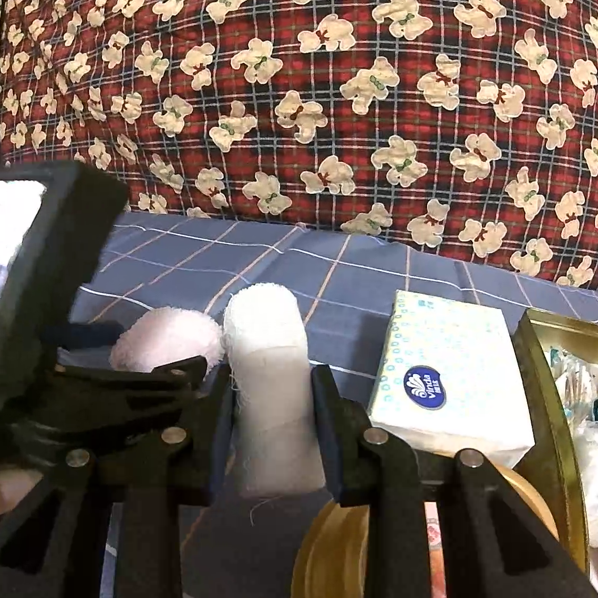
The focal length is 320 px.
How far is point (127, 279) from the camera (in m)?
0.346
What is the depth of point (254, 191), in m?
0.479
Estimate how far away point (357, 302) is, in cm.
31.6
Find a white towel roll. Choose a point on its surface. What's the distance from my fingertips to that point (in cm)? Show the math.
Where the fingertips would meet: pixel (274, 379), depth ≈ 12.9 cm
White towel roll: pixel (266, 342), depth ≈ 11.3 cm
Forward = object depth - fingertip depth = 11.3 - 12.9 = -1.6 cm
Right of the fingertips ≈ -0.3 cm
Down from the fingertips ≈ -1.8 cm
Distance = √(forward² + right² + down²) = √((-1.6)² + (-0.3)² + (-1.8)²) = 2.4 cm
